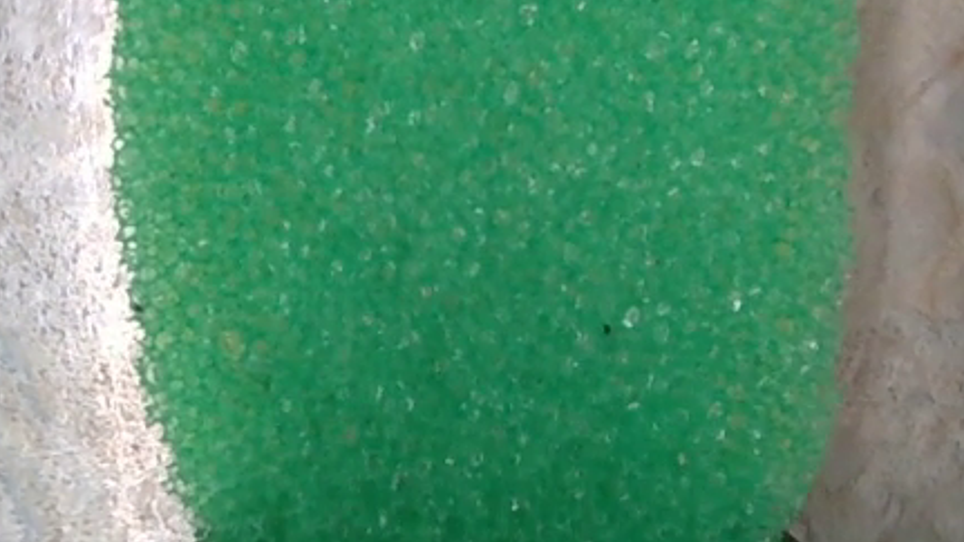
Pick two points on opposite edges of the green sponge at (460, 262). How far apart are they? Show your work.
Physical size ~ 8.2 cm
Edge pixels: (128, 262), (844, 262)
Size in the image = 844 - 128 = 716 px
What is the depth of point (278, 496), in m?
0.092
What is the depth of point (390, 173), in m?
0.088
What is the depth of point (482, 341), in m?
0.088
